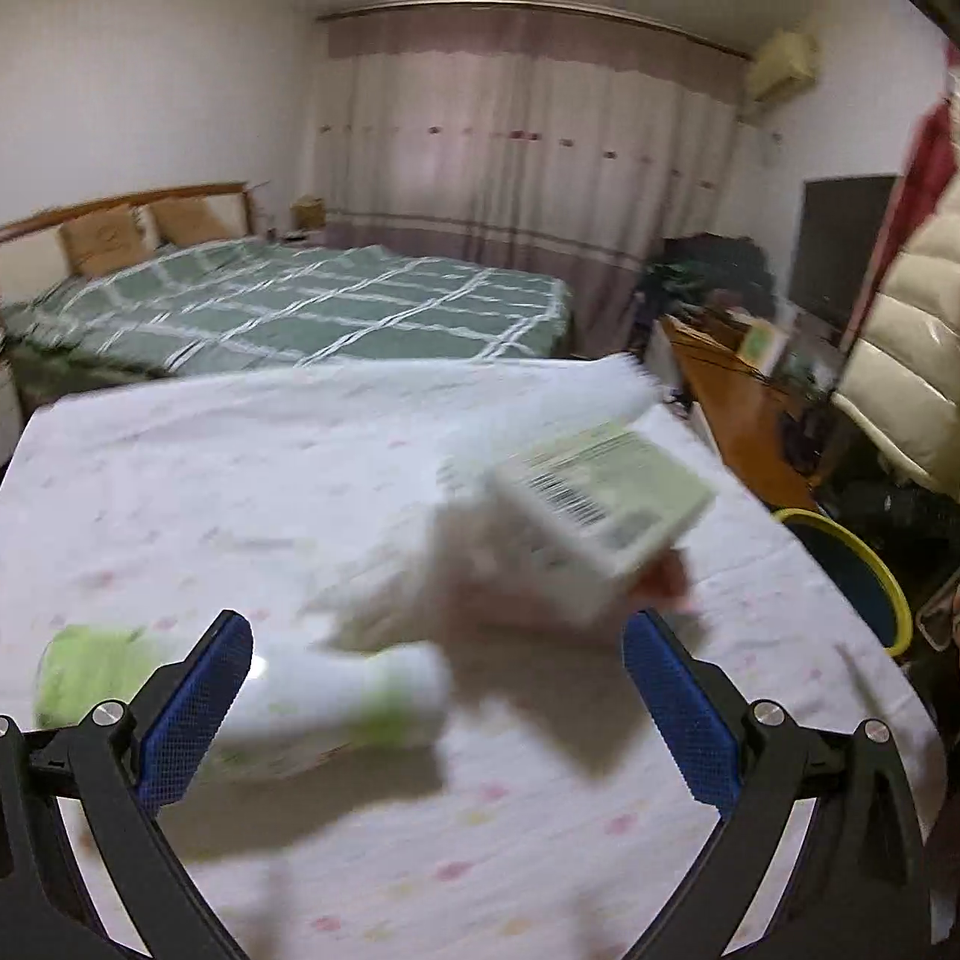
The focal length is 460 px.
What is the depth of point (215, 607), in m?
0.205
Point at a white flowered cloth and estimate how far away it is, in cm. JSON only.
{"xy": [537, 839], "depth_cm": 13.1}
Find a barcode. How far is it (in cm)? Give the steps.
Location: (557, 493)
Opposite edges: (533, 478), (600, 521)
Size in pixels = √((600 - 533)² + (521 - 478)²) = 80 px
Real size ≈ 3.2 cm
Distance = focal length × real size / size in pixels = 460 × 3.2 / 80 = 18.4 cm
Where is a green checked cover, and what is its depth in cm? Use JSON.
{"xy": [235, 304], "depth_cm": 129.7}
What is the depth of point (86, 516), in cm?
23.7
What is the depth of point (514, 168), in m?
2.366
